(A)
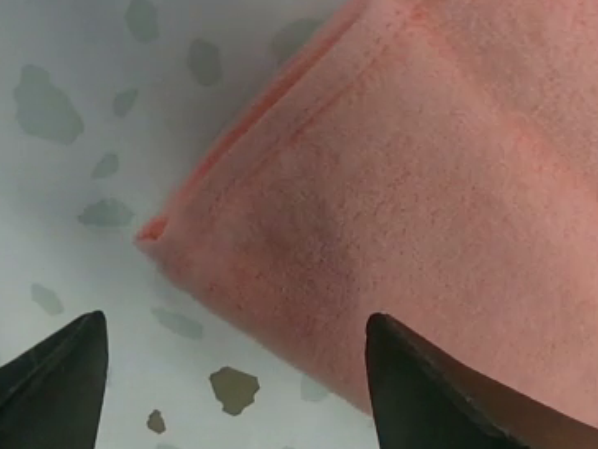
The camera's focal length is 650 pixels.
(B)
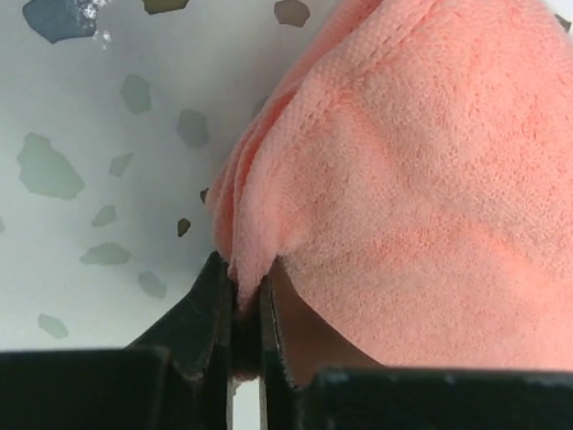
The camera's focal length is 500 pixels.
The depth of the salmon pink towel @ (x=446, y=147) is 13 centimetres.
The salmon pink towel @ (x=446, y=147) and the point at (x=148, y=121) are 7 centimetres apart.
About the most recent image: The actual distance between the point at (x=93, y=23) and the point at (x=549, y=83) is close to 11 centimetres.
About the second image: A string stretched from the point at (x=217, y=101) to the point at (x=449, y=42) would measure 6 centimetres.
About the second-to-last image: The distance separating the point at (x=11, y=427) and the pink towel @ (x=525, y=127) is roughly 12 centimetres.
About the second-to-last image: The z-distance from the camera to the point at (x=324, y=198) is 16 centimetres.
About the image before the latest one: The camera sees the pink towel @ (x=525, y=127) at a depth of 15 centimetres.
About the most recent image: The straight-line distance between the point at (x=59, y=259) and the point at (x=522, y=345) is 15 centimetres.
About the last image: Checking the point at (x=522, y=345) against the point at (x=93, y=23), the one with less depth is the point at (x=93, y=23).
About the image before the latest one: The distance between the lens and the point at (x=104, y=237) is 17 centimetres.
